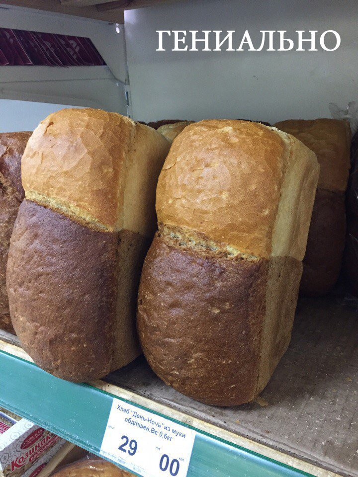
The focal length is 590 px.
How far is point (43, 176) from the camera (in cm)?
43.4
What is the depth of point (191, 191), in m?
0.41
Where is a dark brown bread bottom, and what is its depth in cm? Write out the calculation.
Pixel: (71, 293)
Edge pixels: (43, 207), (98, 377)
Size in pixels = √((98 - 43)² + (377 - 207)²) = 179 px
Actual size ≈ 13.4 cm
Depth = focal length · actual size / size in pixels = 590 · 13.4 / 179 = 44.2 cm
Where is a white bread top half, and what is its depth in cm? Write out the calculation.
Pixel: (239, 188)
Edge pixels: (163, 167), (311, 208)
Size in pixels = √((311 - 163)² + (208 - 167)²) = 154 px
Actual size ≈ 10.7 cm
Depth = focal length · actual size / size in pixels = 590 · 10.7 / 154 = 41.0 cm
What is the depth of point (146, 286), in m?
0.44
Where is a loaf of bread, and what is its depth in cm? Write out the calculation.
Pixel: (226, 259)
Edge pixels: (201, 400), (248, 121)
Size in pixels = √((248 - 201)² + (400 - 121)²) = 283 px
Actual size ≈ 20.1 cm
Depth = focal length · actual size / size in pixels = 590 · 20.1 / 283 = 41.9 cm
